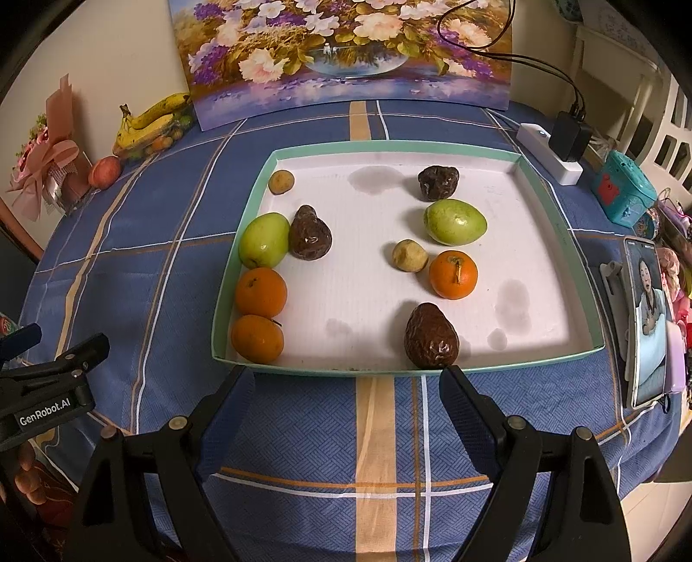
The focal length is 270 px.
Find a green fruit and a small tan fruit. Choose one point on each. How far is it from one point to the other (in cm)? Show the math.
Green fruit: at (453, 221), depth ≈ 18.2 cm
Small tan fruit: at (409, 256), depth ≈ 18.4 cm
Difference across the image ≈ 4.5 cm
Depth difference = 18.4 − 18.2 = 0.2 cm
Distance = √(difference across the image² + depth difference²) = √(4.5² + 0.2²) = 4.5 cm
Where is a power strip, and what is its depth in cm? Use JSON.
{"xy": [532, 135], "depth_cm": 25.9}
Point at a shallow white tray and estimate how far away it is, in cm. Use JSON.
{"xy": [530, 311], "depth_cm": 17.6}
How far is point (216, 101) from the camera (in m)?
0.346
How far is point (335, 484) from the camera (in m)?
0.137
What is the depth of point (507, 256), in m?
0.200
